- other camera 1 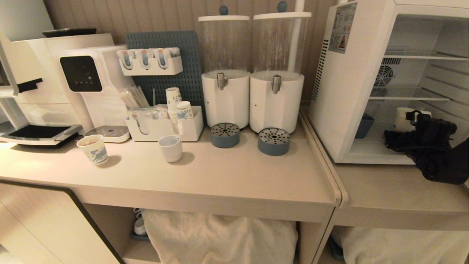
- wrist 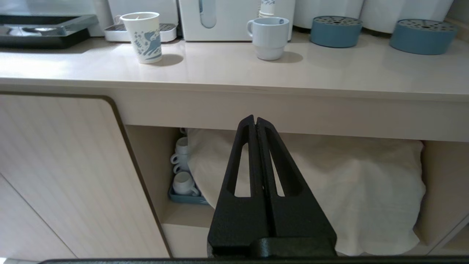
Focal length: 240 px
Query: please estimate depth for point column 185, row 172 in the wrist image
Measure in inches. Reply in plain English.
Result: Approximately 32.3 in.
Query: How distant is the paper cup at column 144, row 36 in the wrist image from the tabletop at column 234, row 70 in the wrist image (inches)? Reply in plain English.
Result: I get 7.6 in.
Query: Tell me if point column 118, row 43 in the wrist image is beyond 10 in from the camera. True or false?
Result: True
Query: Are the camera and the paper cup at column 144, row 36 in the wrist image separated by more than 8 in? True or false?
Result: True
